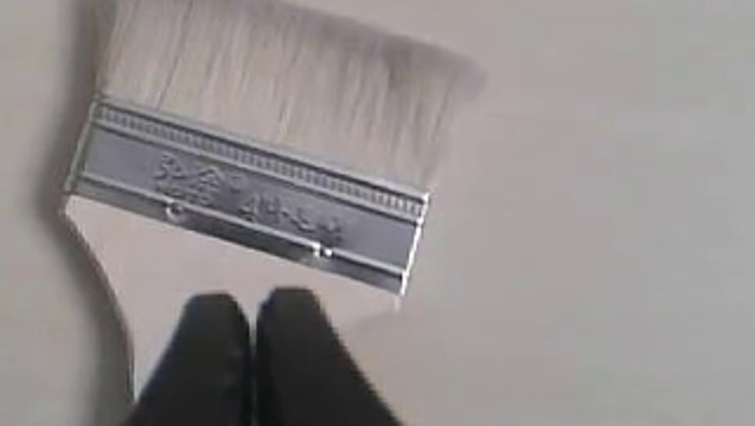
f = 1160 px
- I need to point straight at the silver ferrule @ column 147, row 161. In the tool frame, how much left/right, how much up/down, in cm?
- Left by 2.3 centimetres / down by 6.1 centimetres.
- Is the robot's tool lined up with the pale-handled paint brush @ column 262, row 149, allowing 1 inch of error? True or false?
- False.
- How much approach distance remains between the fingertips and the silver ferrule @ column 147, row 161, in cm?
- Around 18.0 centimetres.
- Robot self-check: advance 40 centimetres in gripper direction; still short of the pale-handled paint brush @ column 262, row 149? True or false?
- False.
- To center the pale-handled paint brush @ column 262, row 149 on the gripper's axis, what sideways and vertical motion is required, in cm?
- Right by 0.8 centimetres / down by 5.8 centimetres.
